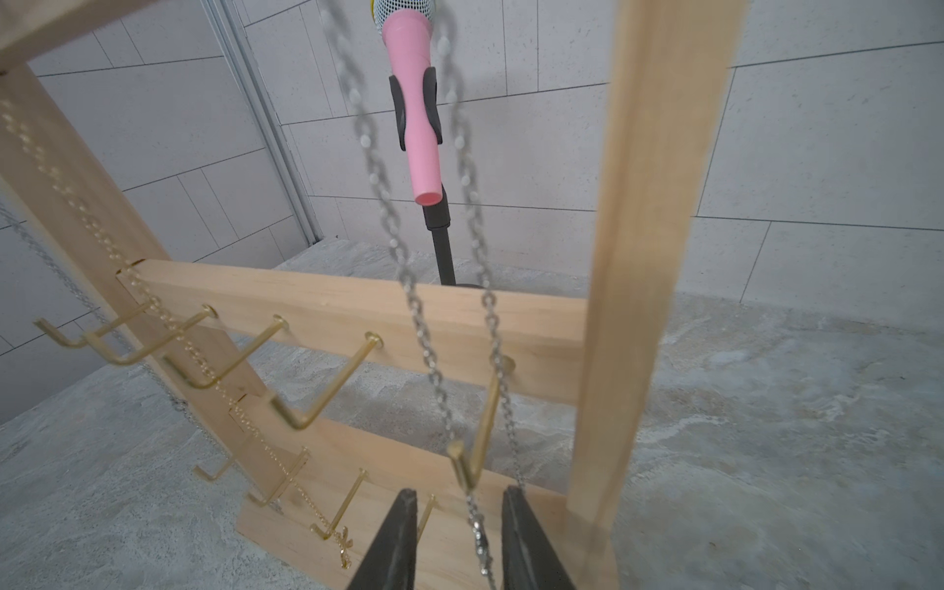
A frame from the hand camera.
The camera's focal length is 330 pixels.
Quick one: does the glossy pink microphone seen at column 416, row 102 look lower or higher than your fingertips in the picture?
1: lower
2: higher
2
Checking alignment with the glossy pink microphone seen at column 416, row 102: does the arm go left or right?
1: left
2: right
1
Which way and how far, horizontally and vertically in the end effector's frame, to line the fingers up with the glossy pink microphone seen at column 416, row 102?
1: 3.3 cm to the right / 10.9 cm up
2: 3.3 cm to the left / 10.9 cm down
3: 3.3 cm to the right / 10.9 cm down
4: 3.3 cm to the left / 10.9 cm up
4
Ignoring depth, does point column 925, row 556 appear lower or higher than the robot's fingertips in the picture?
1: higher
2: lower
2
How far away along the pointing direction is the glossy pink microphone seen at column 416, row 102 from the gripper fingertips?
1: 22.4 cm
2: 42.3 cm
1
